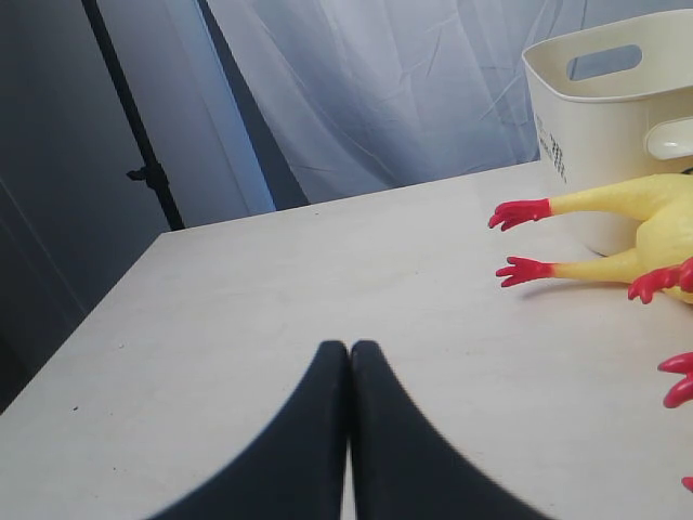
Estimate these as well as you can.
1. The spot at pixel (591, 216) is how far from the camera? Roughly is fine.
Roughly 44 centimetres
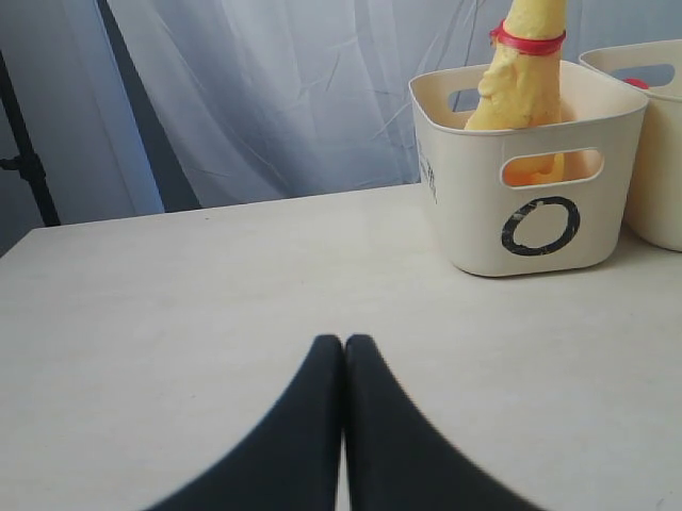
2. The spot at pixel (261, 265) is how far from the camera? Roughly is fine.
Roughly 56 centimetres
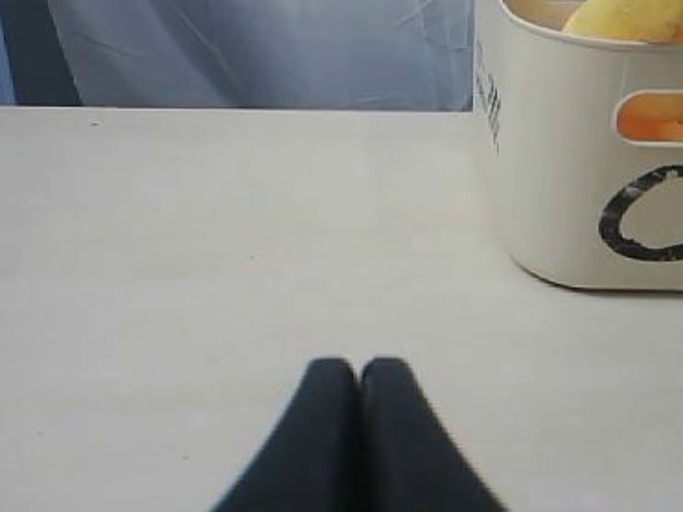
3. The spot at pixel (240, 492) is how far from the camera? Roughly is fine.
Roughly 9 centimetres
